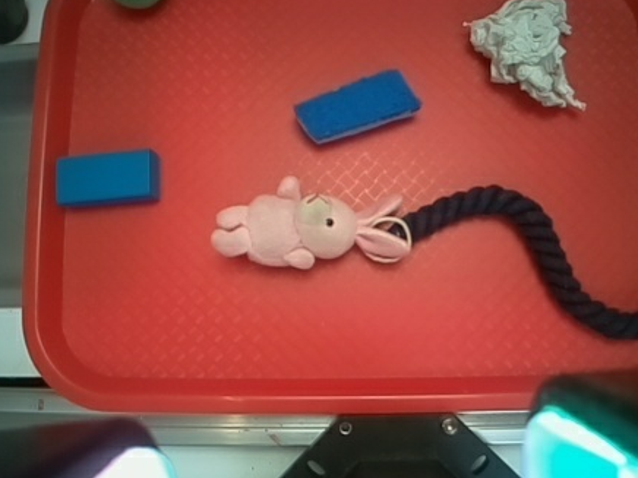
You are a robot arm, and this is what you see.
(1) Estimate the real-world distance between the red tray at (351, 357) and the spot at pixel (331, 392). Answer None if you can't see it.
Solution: Around 24 mm
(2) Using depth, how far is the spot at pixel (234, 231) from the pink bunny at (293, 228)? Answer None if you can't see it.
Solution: Around 32 mm
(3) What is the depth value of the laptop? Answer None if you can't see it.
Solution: None
